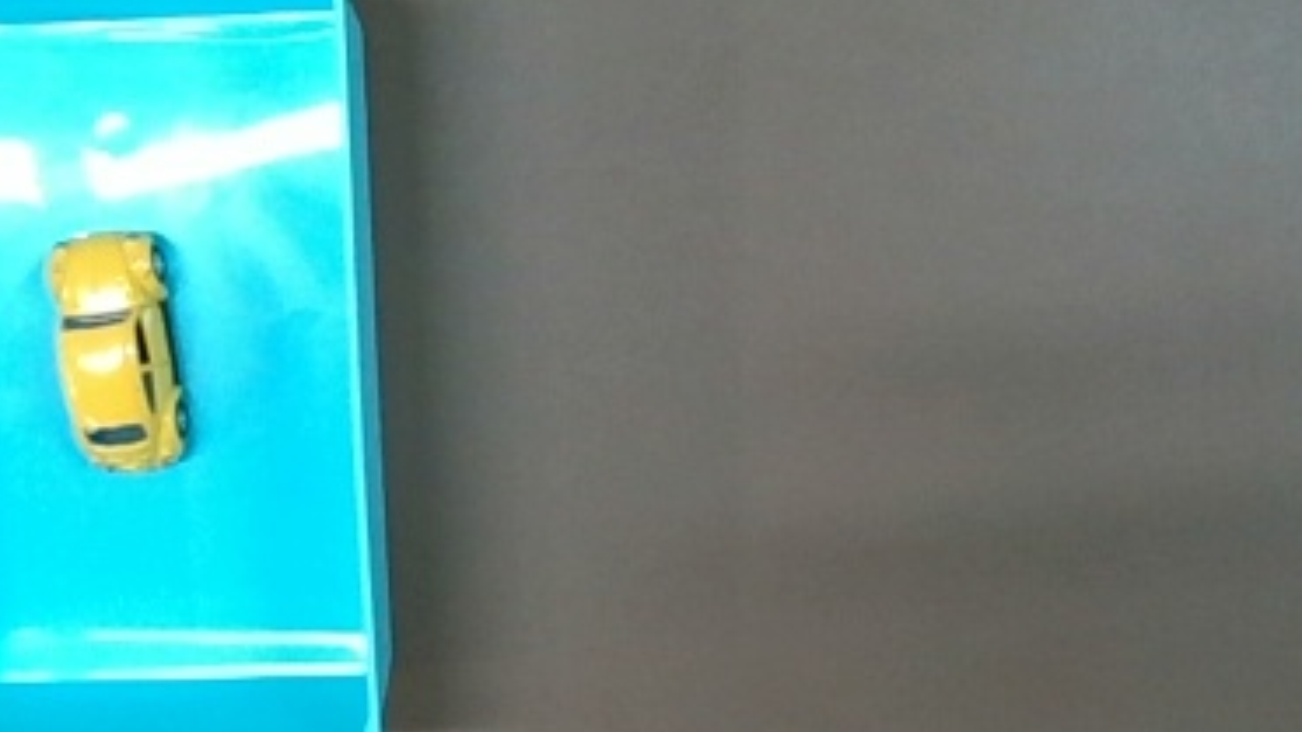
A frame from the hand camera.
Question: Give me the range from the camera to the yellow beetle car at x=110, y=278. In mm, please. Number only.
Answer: 575

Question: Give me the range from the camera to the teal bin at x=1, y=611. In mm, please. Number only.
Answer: 630

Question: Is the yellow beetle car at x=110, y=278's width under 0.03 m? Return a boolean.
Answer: False

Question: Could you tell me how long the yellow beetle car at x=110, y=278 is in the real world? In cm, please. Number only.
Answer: 10.1

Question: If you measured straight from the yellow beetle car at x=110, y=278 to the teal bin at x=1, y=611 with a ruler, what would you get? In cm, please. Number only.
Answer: 17.2

